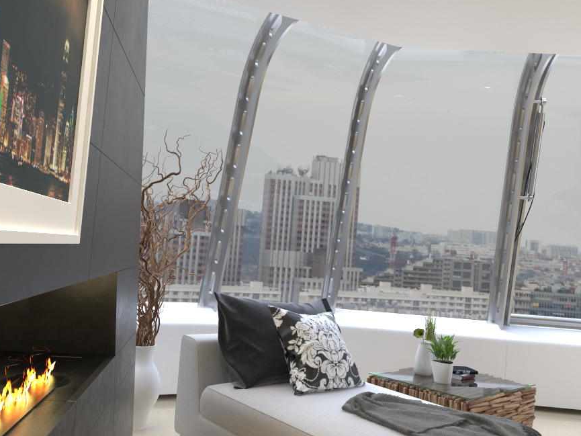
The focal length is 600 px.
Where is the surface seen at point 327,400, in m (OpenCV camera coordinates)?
(0.22, 1.06, 3.47)

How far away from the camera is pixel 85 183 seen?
6.04 ft

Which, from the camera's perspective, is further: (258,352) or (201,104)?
(201,104)

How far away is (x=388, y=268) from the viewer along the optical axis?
603 centimetres

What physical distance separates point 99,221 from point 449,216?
4.34 metres

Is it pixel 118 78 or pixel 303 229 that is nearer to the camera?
pixel 118 78

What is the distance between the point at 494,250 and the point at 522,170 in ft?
3.00

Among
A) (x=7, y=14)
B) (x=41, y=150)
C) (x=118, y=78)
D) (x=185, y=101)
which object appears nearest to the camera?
(x=7, y=14)

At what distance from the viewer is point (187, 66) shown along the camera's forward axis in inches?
194

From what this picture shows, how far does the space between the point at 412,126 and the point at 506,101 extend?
2.92ft

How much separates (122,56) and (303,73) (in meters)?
3.20

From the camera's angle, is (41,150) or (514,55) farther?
(514,55)

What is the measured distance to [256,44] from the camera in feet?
16.3

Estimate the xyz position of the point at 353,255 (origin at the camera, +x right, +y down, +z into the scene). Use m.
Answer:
(0.64, 0.38, 6.04)

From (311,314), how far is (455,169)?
7.92ft

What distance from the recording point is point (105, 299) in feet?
8.77

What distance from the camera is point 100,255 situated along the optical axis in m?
2.19

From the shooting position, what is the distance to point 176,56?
4860mm

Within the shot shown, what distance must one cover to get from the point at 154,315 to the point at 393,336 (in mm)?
2424

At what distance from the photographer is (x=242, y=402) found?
11.4 feet

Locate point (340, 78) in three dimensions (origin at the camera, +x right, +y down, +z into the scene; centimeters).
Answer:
(47, -128, 548)

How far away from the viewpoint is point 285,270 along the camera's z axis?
19.3 ft

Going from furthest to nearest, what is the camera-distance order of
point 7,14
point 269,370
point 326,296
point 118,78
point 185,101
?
1. point 326,296
2. point 185,101
3. point 269,370
4. point 118,78
5. point 7,14
